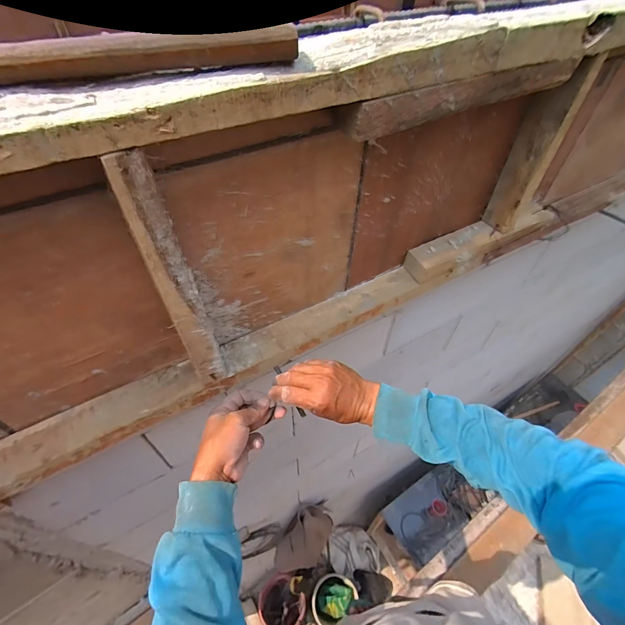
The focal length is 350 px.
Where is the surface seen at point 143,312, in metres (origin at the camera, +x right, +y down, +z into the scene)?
(-0.212, 0.000, 0.436)

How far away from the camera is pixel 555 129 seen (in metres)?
0.54

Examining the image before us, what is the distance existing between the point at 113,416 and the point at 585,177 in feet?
3.49

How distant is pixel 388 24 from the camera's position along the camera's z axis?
33.3 centimetres

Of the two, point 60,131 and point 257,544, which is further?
point 257,544

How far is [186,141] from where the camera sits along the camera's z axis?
1.031 ft

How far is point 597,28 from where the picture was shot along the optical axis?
437mm

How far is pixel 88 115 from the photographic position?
0.748 feet

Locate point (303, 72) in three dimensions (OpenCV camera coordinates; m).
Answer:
(-0.007, -0.195, 0.284)

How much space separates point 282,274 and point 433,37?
320 millimetres

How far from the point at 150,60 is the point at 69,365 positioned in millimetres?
351

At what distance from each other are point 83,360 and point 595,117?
960 mm

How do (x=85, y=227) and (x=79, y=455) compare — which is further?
(x=79, y=455)

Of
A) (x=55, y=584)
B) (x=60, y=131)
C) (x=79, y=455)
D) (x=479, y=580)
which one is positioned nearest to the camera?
(x=60, y=131)

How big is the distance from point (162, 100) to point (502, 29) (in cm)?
34.8

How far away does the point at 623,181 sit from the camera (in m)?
0.87

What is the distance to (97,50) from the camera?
229 mm

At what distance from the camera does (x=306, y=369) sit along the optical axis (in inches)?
17.56

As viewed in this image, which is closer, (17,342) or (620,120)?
(17,342)

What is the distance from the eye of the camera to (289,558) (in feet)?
5.80

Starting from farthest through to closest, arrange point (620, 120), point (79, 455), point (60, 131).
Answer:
point (620, 120), point (79, 455), point (60, 131)

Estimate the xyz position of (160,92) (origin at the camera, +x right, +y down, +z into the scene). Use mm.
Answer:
(-107, -155, 246)

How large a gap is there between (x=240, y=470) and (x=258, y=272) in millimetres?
254
